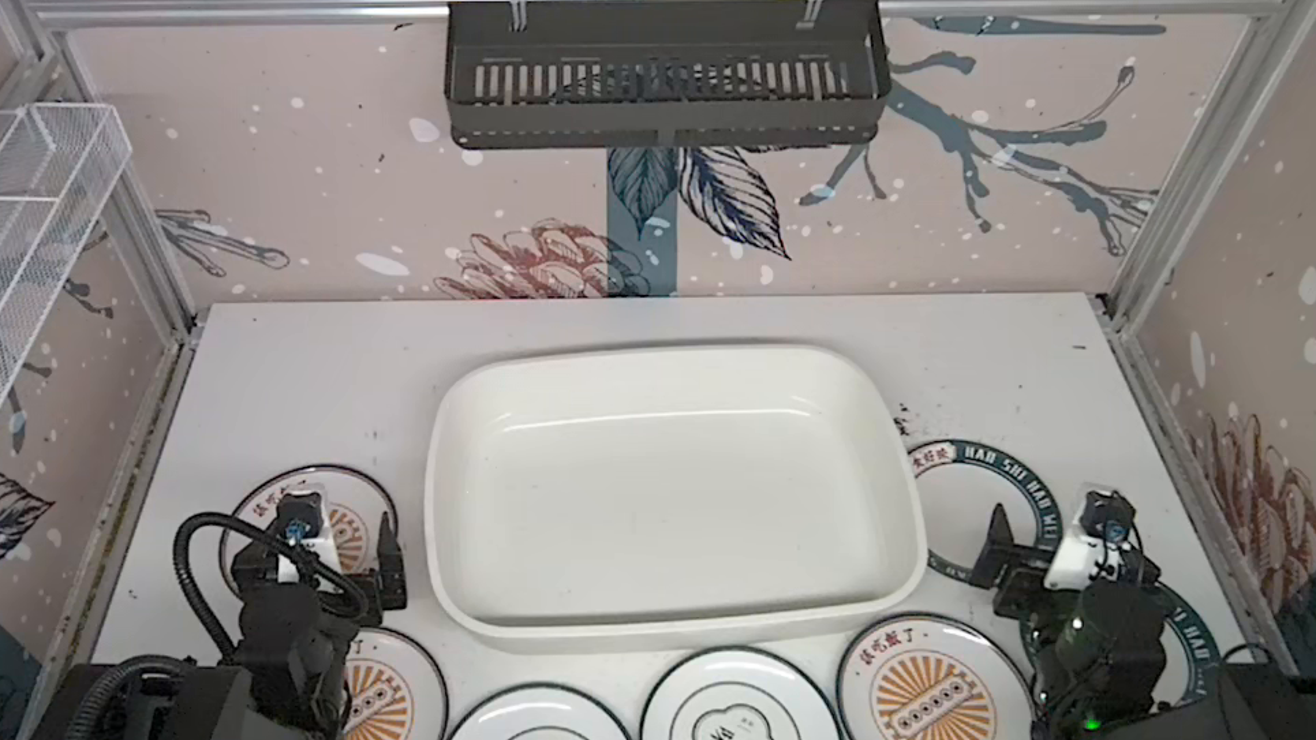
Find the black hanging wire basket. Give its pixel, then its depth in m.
(519, 74), 0.954 m
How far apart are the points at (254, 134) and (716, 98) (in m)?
0.506
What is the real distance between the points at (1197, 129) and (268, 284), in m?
1.088
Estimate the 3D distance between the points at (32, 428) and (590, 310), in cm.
63.4
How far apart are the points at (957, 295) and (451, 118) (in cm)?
69.9
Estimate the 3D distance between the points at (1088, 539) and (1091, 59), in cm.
53.5
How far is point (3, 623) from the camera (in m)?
0.934
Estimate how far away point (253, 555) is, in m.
0.843
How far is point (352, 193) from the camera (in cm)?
115.4
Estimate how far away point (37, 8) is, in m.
0.939
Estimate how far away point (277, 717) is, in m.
0.729
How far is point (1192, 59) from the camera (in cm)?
101.3
